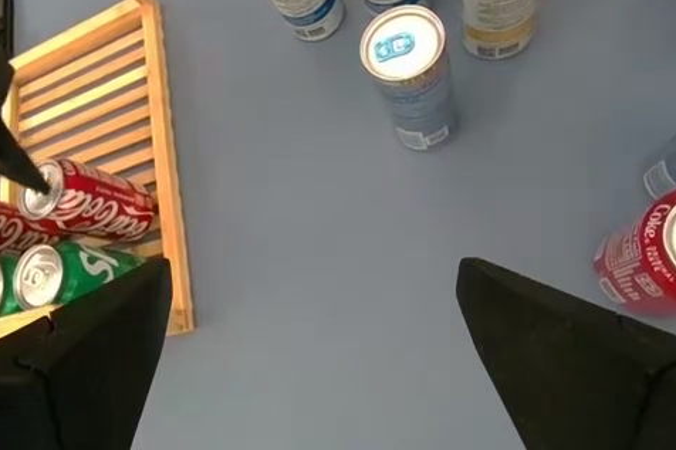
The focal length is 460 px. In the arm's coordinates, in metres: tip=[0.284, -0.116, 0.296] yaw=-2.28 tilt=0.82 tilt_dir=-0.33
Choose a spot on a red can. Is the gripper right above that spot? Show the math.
Red can: pixel (84, 202)
Spot straight below the gripper: (422, 356)
Gap right in the picture ≈ -0.253 m
Gap up in the picture ≈ 0.123 m
Picture right, in the arm's axes = (cos(yaw), sin(yaw)) = (cos(-2.28), sin(-2.28)) = (-0.651, -0.759)
Picture up, in the arm's axes = (-sin(yaw), cos(yaw)) = (0.759, -0.651)
Move = gap right × picture right + gap up × picture up = -0.253 × (-0.651, -0.759) + 0.123 × (0.759, -0.651) = (0.258, 0.112) m
Target = tip + move = (0.284, -0.116) + (0.258, 0.112) = (0.542, -0.004) m
Distance to move = √(0.258² + 0.112²) = 0.281 m
Lined up (within 0.02 m)? 0.281 ≥ 0.02, so no
